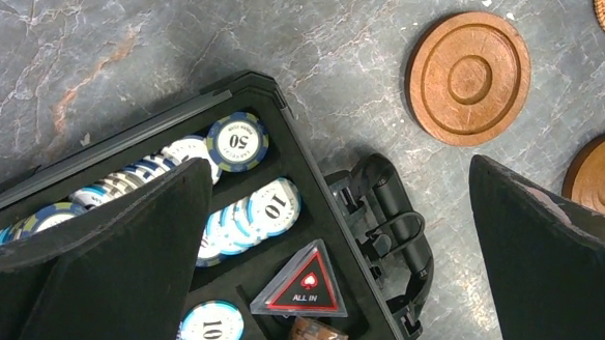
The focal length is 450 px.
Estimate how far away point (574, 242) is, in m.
0.081
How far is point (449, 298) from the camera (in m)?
0.415
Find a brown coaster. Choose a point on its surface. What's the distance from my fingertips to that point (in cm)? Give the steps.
Where the fingertips would meet: at (337, 165), depth ≈ 14.9 cm
Brown coaster: at (469, 71), depth ≈ 36.2 cm
Forward = object depth - fingertip depth = 36.2 - 14.9 = 21.3 cm
Right of the fingertips ≈ 10.4 cm
Down from the fingertips ≈ -4.9 cm
Total distance = sqrt(forward^2 + right^2 + down^2) = sqrt(21.3^2 + 10.4^2 + (-4.9)^2) = 24.2 cm
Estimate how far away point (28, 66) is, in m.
0.283
